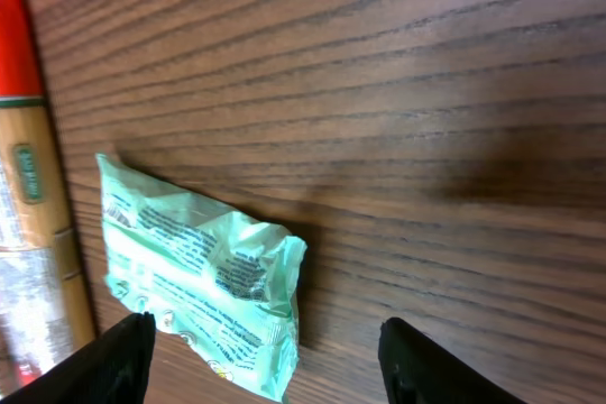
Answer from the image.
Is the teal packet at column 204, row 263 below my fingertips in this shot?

no

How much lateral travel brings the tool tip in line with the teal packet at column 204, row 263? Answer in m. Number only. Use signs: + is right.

-0.025

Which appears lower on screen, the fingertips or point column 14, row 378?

point column 14, row 378

